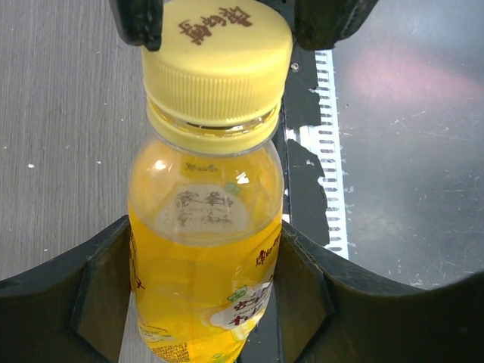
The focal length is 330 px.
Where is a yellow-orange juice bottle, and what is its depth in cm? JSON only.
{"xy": [206, 183], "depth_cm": 8.1}
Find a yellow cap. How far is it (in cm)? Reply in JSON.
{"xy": [215, 73], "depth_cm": 5.6}
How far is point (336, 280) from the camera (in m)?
0.075
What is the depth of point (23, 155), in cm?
30.8
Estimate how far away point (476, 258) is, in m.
0.389
